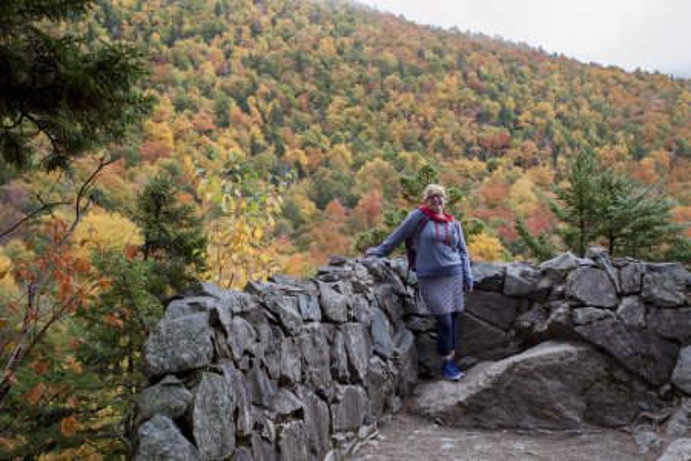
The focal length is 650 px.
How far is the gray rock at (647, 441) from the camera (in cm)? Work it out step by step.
Edges: (633, 439), (662, 439)
Physical span: about 28.1 cm
Span in the image = 662 - 633 = 29 px
Distance = focal length * physical span / span in the image = 650 * 28.1 / 29 = 629.8 cm
